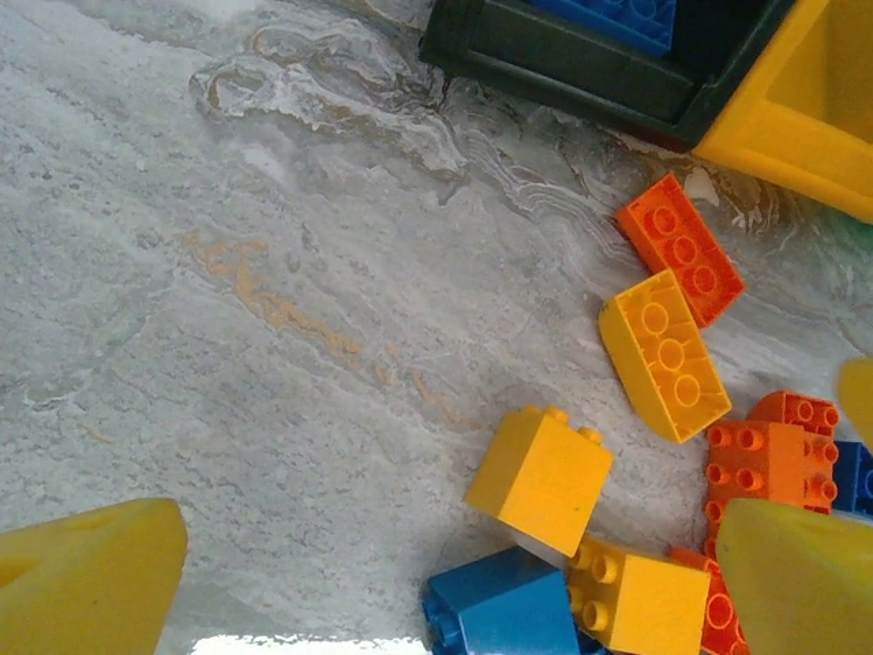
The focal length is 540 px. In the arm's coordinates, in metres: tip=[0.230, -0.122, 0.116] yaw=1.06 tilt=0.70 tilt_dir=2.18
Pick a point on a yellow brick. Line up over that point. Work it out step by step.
Yellow brick: at (540, 476)
Spot straight below the gripper: (351, 474)
Gap right in the picture ~ 0.058 m
Gap up in the picture ~ 0.001 m
Picture right, in the arm's axes = (cos(yaw), sin(yaw)) = (cos(1.06), sin(1.06)) = (0.489, 0.872)
Picture up, in the arm's axes = (-sin(yaw), cos(yaw)) = (-0.872, 0.489)
Move = gap right * picture right + gap up * picture up = 0.058 * (0.489, 0.872) + 0.001 * (-0.872, 0.489) = (0.027, 0.051) m
Target = tip + move = (0.230, -0.122) + (0.027, 0.051) = (0.257, -0.071) m
Length of the move = sqrt(0.027**2 + 0.051**2) = 0.058 m
Lined up already (within 0.02 m)? 0.058 >= 0.02, so no
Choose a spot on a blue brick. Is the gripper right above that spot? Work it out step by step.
Blue brick: at (501, 603)
Spot straight below the gripper: (351, 474)
Gap right in the picture ~ 0.043 m
Gap up in the picture ~ -0.039 m
Picture right, in the arm's axes = (cos(yaw), sin(yaw)) = (cos(1.06), sin(1.06)) = (0.489, 0.872)
Picture up, in the arm's axes = (-sin(yaw), cos(yaw)) = (-0.872, 0.489)
Move = gap right * picture right + gap up * picture up = 0.043 * (0.489, 0.872) + (-0.039) * (-0.872, 0.489) = (0.055, 0.018) m
Target = tip + move = (0.230, -0.122) + (0.055, 0.018) = (0.285, -0.104) m
Length of the move = sqrt(0.055**2 + 0.018**2) = 0.058 m
Lined up (within 0.02 m)? 0.058 >= 0.02, so no
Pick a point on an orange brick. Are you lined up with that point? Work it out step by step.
Orange brick: at (662, 224)
Spot straight below the gripper: (351, 474)
Gap right in the picture ~ 0.134 m
Gap up in the picture ~ 0.104 m
Picture right, in the arm's axes = (cos(yaw), sin(yaw)) = (cos(1.06), sin(1.06)) = (0.489, 0.872)
Picture up, in the arm's axes = (-sin(yaw), cos(yaw)) = (-0.872, 0.489)
Move = gap right * picture right + gap up * picture up = 0.134 * (0.489, 0.872) + 0.104 * (-0.872, 0.489) = (-0.025, 0.168) m
Target = tip + move = (0.230, -0.122) + (-0.025, 0.168) = (0.205, 0.046) m
Length of the move = sqrt((-0.025)**2 + 0.168**2) = 0.170 m
Lined up (within 0.02 m)? 0.170 >= 0.02, so no
